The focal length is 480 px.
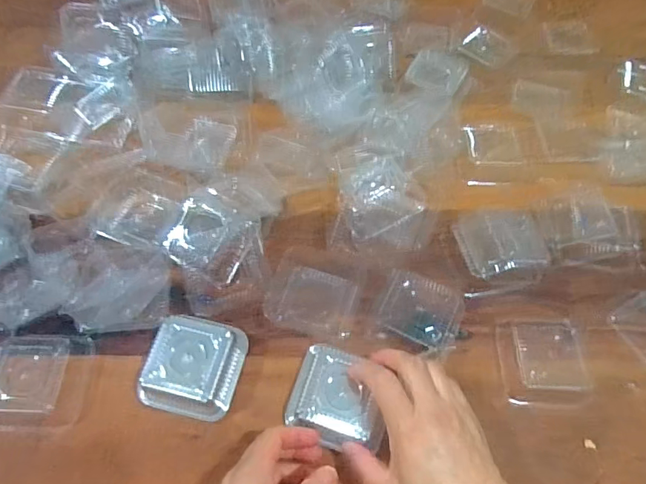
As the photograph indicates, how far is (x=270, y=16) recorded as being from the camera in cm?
62.1

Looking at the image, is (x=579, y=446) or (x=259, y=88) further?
(x=259, y=88)

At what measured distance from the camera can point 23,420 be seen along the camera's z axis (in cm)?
41.2

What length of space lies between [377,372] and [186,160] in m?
0.298

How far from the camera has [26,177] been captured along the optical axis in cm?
46.4

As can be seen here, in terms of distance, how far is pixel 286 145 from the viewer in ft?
1.635

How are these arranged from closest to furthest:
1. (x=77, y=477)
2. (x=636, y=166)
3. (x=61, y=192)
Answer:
(x=77, y=477), (x=61, y=192), (x=636, y=166)

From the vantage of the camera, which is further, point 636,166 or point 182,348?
point 636,166

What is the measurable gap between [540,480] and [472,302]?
0.538 feet

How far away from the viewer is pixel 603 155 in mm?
554

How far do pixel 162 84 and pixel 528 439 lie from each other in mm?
539

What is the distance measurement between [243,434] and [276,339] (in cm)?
8.7

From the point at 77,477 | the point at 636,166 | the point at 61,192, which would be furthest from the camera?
the point at 636,166

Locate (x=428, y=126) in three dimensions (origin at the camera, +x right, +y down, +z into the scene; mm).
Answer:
(119, -131, 539)

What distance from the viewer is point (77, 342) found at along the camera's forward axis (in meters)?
0.432

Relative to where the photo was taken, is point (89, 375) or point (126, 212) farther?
point (126, 212)

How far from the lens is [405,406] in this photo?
0.356 metres

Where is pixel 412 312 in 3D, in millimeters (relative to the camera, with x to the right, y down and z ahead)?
(84, 66, 449)

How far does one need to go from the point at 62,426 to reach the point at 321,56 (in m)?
0.458

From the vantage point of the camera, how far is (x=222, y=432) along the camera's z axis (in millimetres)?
414

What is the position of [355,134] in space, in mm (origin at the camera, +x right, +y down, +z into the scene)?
(36, -120, 529)

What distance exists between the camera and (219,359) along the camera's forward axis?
1.347ft

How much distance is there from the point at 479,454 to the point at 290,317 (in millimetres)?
204
